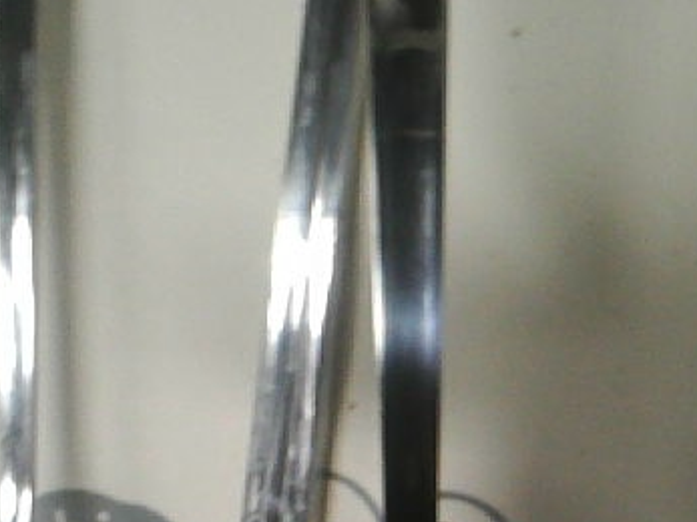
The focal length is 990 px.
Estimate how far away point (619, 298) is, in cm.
13.9
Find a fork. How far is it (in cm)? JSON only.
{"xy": [15, 406], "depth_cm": 17.3}
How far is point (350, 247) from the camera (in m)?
0.149
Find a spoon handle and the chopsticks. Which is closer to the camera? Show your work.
Spoon handle: pixel (410, 302), depth ≈ 9.8 cm
Chopsticks: pixel (302, 302), depth ≈ 15.3 cm
Depths: 9.8 < 15.3
Closer: spoon handle
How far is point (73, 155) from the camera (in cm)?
15.7
